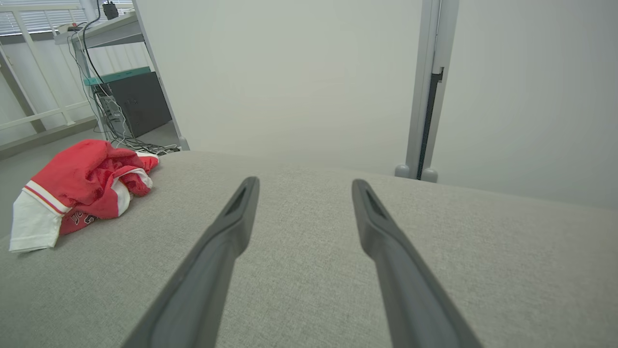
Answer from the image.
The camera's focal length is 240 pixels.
**What distance is point (137, 114) from the camera at?**
192.7 cm

**Work out how far point (78, 310) is from the camera's viewpoint.**
23.1 cm

**How far from the camera would you say point (54, 179) is?**
32.1 cm

